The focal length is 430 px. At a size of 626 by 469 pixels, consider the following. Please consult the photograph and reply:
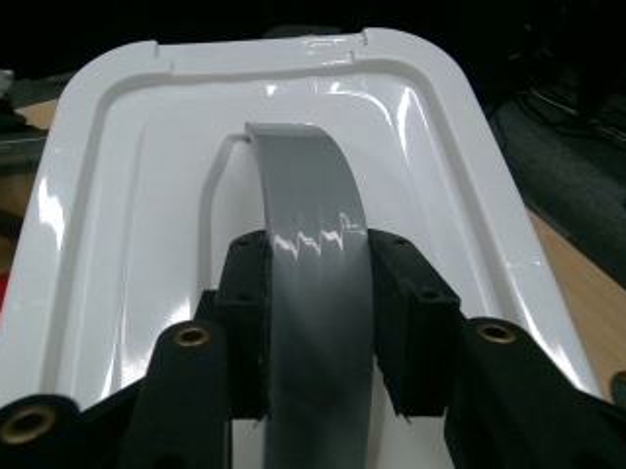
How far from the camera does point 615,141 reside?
169.2 cm

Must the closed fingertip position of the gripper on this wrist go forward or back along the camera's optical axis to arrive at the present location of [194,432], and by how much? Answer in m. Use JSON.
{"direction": "back", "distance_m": 0.063}

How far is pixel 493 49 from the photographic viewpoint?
4.778 feet

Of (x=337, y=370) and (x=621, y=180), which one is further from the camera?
(x=621, y=180)

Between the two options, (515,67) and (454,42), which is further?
(515,67)

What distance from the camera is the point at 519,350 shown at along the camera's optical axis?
67mm

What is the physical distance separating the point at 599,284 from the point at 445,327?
1.344 feet

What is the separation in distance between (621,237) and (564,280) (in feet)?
4.029

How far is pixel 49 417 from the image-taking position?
0.176 ft

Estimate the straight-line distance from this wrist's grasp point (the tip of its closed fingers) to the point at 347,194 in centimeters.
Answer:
1.9

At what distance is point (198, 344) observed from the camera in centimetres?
6.5

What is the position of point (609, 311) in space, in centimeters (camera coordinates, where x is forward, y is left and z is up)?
(39.0, -25.8, -6.8)

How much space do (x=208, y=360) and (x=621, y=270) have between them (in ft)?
5.076

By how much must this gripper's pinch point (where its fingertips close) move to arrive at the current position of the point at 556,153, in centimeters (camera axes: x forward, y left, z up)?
(148.4, -87.5, 30.0)

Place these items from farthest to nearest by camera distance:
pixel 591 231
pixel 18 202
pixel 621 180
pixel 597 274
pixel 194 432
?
pixel 621 180, pixel 591 231, pixel 597 274, pixel 18 202, pixel 194 432

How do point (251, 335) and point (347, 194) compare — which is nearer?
point (251, 335)

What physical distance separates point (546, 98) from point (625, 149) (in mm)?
337

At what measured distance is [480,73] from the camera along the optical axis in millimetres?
1555

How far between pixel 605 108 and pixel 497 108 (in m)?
0.470

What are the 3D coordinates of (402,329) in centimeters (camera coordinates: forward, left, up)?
(7.8, -1.6, -1.7)

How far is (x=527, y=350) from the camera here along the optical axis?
6.8 cm

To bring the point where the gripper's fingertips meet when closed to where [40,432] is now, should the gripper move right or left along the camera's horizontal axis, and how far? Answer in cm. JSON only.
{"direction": "left", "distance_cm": 3.5}

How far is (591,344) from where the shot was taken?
14.46 inches

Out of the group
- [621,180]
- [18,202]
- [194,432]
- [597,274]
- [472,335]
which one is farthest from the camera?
[621,180]

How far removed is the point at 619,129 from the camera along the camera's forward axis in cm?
172.1

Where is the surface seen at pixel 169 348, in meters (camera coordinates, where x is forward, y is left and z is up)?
(0.064, 0.022, -0.018)
